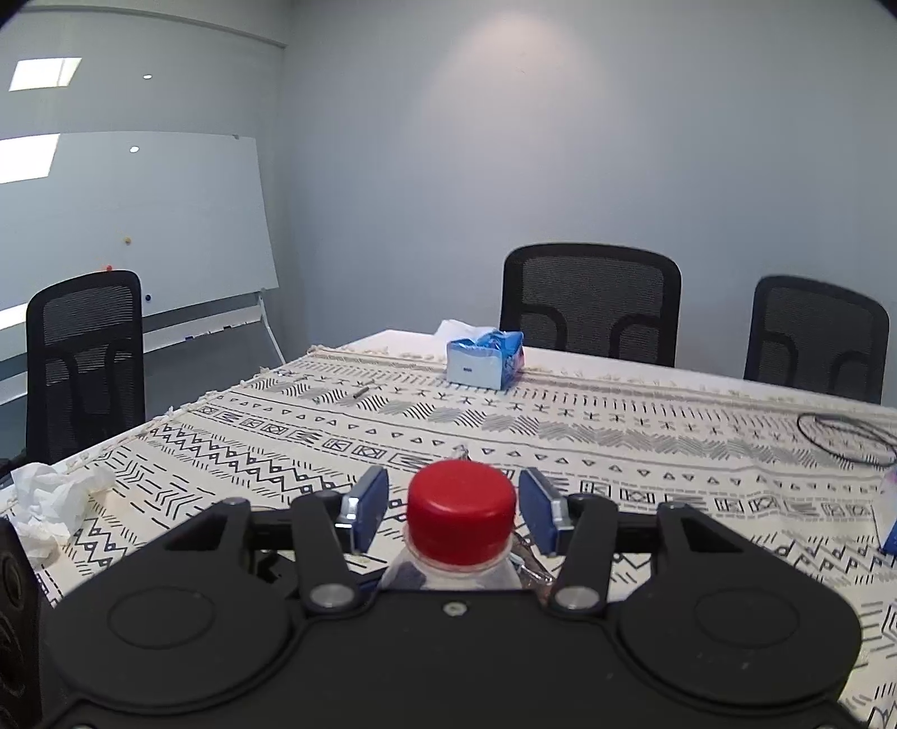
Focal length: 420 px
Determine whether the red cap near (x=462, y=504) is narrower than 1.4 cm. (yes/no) No.
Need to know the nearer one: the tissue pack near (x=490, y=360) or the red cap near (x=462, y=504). The red cap.
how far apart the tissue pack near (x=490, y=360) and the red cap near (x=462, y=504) Around 59.1 cm.
